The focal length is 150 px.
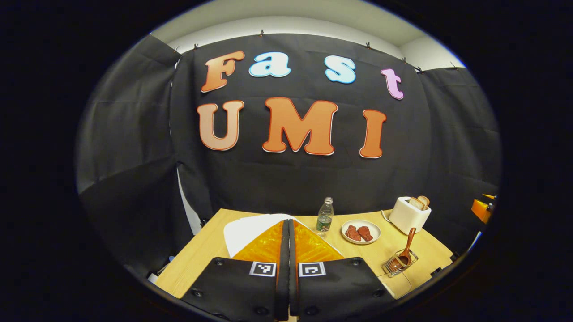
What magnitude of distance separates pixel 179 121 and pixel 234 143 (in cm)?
46.1

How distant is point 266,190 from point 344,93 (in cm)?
74.3

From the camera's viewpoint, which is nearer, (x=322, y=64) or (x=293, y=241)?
(x=293, y=241)

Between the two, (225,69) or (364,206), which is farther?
(364,206)

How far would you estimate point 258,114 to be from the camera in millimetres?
670

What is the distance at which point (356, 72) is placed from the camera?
0.593 metres

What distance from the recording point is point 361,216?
0.700 m

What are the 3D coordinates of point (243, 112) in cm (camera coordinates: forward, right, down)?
(67.2, -22.4, -29.0)

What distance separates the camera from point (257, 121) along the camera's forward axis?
680 mm

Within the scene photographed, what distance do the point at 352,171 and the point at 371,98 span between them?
1.608 ft

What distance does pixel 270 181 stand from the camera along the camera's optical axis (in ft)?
2.501

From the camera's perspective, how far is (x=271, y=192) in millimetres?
778

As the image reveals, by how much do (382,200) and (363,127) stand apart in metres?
0.548

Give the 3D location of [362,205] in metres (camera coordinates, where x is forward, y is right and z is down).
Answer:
(0.767, 0.475, 0.304)

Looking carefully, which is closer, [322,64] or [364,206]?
[322,64]

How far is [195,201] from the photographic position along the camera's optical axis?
33.79 inches

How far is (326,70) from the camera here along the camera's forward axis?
60.4cm
